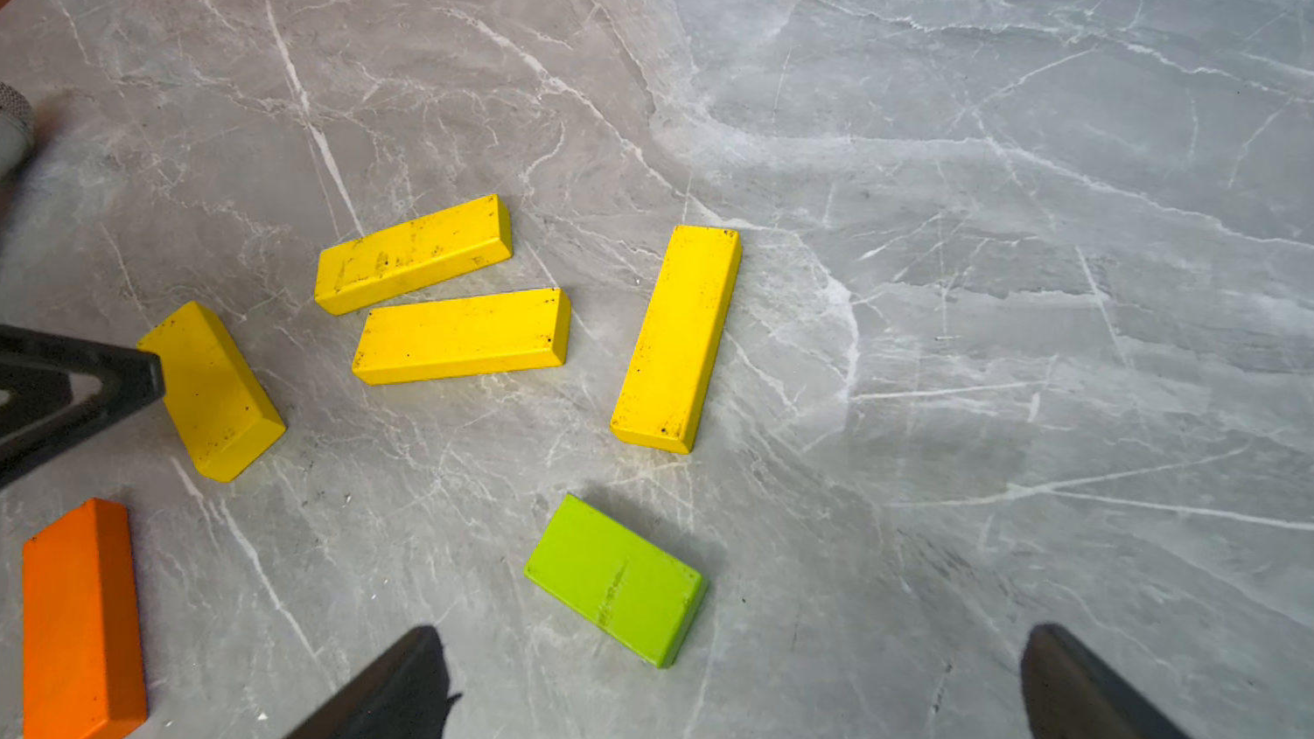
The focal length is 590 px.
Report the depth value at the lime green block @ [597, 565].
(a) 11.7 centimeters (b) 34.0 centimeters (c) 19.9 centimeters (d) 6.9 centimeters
(c) 19.9 centimeters
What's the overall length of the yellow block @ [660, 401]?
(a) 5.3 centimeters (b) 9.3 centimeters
(b) 9.3 centimeters
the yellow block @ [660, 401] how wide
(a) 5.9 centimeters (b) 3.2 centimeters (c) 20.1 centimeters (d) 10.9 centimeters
(b) 3.2 centimeters
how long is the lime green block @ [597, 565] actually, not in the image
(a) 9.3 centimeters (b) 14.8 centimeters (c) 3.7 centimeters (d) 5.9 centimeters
(d) 5.9 centimeters
